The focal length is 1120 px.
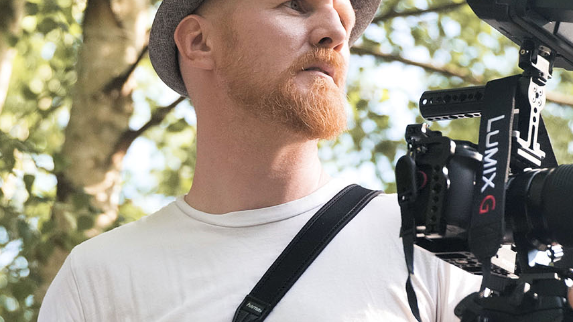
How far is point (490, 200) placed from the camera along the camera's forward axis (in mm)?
1905

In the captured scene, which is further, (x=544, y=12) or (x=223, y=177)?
(x=223, y=177)

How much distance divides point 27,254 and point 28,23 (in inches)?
151

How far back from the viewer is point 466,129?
7.11 metres

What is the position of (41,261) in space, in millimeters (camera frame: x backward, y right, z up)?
(-4928, -1079, -444)

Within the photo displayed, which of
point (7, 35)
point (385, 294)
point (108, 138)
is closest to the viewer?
point (385, 294)

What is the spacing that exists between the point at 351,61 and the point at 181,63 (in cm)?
431

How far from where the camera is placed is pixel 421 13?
6.18 meters

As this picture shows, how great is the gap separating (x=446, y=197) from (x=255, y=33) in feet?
3.19

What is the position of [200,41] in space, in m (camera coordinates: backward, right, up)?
(-2.95, -0.23, 0.31)

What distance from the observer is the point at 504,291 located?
6.22ft

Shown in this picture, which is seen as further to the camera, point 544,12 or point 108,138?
point 108,138

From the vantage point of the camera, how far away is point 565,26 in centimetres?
209

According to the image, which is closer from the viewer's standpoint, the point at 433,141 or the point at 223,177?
the point at 433,141

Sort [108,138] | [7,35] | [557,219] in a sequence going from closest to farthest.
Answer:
[557,219]
[108,138]
[7,35]

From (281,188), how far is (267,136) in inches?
5.2

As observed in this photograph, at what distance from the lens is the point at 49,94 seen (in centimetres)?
736

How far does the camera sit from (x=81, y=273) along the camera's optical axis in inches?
107

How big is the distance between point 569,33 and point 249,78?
888 millimetres

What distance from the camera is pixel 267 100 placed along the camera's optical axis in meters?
2.69

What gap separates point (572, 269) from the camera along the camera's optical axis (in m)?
1.97

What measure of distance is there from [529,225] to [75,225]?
3.18m

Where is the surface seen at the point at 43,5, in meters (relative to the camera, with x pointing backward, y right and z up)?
(-5.97, -1.29, 0.83)
